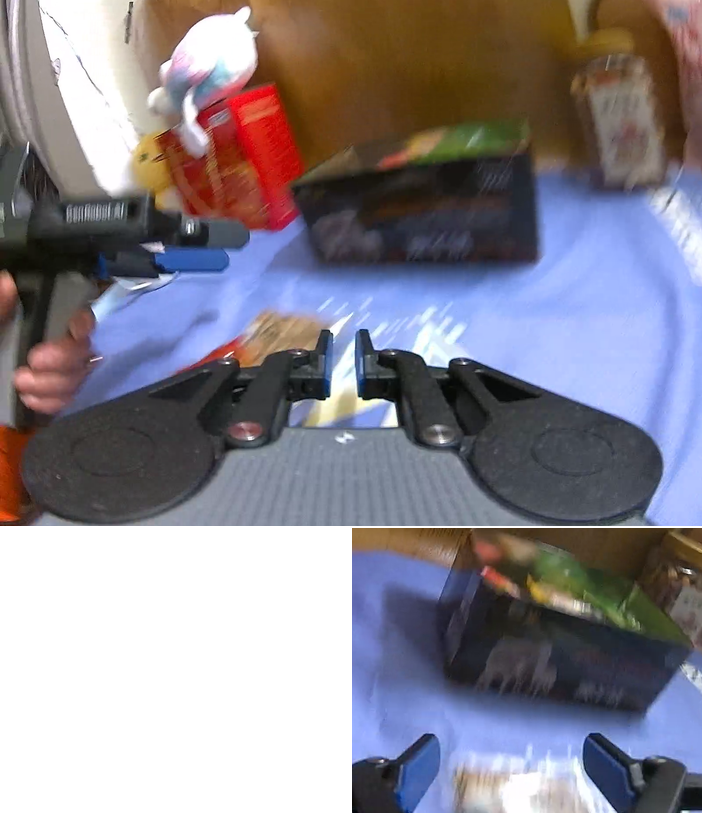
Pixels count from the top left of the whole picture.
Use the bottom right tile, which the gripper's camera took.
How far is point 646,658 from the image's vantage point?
285mm

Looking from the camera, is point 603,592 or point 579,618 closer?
point 579,618

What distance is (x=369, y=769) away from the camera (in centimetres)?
9.1

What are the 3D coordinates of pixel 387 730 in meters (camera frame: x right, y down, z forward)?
(-0.079, 0.035, 0.198)

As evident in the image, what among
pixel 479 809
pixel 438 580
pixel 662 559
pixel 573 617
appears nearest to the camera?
pixel 479 809

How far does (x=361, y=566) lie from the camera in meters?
0.30

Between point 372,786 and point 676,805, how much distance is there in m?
0.07

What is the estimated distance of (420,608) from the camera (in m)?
0.30

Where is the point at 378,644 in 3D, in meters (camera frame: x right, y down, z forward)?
(-0.104, -0.018, 0.243)

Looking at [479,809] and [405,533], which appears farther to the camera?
[405,533]

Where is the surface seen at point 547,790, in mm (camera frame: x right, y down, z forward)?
(13, 74, 219)

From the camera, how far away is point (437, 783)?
0.19 meters

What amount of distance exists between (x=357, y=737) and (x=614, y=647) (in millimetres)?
185

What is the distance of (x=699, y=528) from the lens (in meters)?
0.46

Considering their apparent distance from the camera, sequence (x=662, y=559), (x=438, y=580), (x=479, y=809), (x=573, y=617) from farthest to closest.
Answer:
(x=662, y=559) > (x=438, y=580) > (x=573, y=617) > (x=479, y=809)

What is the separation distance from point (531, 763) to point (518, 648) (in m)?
0.08

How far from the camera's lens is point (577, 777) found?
0.24 metres

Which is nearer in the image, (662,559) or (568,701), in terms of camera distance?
(568,701)

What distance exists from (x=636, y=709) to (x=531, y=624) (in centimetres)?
14.7

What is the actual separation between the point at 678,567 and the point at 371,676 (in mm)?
366

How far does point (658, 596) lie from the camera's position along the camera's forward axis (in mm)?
435

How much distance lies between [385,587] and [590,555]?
268 millimetres

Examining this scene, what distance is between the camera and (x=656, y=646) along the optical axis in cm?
27.8
